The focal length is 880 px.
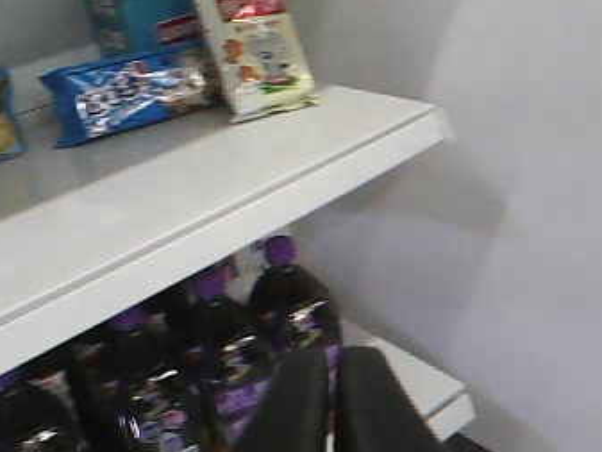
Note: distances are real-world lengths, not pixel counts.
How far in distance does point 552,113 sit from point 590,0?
0.13 m

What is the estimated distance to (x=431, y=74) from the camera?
101.0 cm

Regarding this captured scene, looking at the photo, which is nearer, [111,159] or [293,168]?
[293,168]

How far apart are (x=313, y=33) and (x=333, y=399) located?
1.05m

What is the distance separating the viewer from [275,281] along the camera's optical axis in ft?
2.84

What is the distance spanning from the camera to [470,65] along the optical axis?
0.97m

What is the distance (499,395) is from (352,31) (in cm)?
52.6

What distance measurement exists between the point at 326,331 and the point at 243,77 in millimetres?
260

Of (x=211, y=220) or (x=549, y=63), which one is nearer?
(x=211, y=220)

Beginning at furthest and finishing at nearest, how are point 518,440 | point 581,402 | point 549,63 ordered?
point 518,440, point 581,402, point 549,63

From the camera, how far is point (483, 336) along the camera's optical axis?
116.3 centimetres

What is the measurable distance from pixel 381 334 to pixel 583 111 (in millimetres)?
535

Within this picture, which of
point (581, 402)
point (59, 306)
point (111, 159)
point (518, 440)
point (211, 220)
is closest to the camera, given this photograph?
point (59, 306)

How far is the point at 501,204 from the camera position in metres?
1.03

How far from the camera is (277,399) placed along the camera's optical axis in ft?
0.33

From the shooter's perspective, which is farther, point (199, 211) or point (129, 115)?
point (129, 115)

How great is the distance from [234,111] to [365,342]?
381mm

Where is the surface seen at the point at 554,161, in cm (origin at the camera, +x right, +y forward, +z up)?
(27.5, 94.5, 7.0)

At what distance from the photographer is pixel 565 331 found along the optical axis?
1.05 metres

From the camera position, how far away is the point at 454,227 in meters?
1.11

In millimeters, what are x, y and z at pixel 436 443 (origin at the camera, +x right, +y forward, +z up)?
(14, 92, -23)

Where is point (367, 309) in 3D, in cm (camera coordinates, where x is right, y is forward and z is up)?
(9.9, 131.9, -12.6)

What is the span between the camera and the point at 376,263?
4.120 ft
